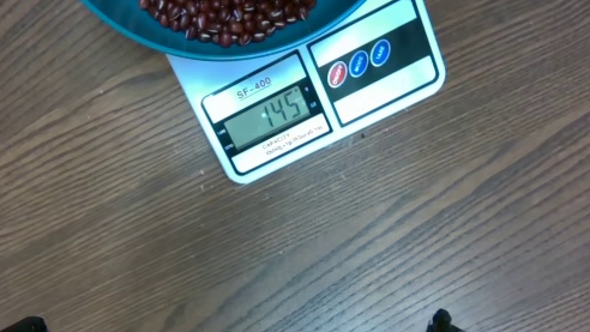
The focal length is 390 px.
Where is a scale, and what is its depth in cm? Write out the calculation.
Position in the image: (280, 103)
Edges: (200, 122), (437, 44)
Size in pixels = √((437 - 200)² + (122 - 44)²) = 250 px
Physical size ≈ 15.5 cm
Distance = focal length × physical size / size in pixels = 390 × 15.5 / 250 = 24.2 cm
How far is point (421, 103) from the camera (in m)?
0.262
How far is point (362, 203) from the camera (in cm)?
27.5
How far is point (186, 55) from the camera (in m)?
0.163
